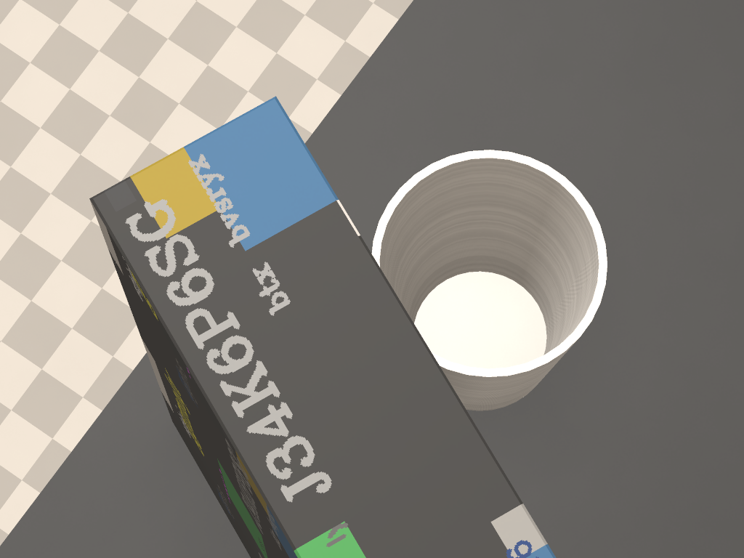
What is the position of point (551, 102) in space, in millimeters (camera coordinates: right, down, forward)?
(72, -71, 1053)

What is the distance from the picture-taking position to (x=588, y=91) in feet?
3.460

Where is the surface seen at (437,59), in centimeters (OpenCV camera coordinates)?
(2.6, -8.8, 105.9)

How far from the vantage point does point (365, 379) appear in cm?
72.5

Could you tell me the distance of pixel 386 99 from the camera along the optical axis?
1054 mm

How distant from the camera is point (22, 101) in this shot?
1675 mm

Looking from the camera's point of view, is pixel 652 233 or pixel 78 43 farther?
pixel 78 43

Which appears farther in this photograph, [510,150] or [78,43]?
[78,43]

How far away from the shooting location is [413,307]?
1.016m

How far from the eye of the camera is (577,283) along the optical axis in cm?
96.0

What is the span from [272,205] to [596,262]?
0.713ft

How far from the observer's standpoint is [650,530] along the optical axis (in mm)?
1007

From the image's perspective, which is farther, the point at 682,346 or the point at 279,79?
the point at 279,79

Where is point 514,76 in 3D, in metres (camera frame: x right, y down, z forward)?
(0.057, -0.081, 1.056)

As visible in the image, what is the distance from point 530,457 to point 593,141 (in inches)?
5.15

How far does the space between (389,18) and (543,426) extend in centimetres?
70.9

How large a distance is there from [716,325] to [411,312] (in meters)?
0.120

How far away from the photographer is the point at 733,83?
3.461ft

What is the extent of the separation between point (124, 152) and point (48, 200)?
0.186 feet

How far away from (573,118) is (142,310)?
30.7cm

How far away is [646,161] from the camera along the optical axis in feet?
3.433
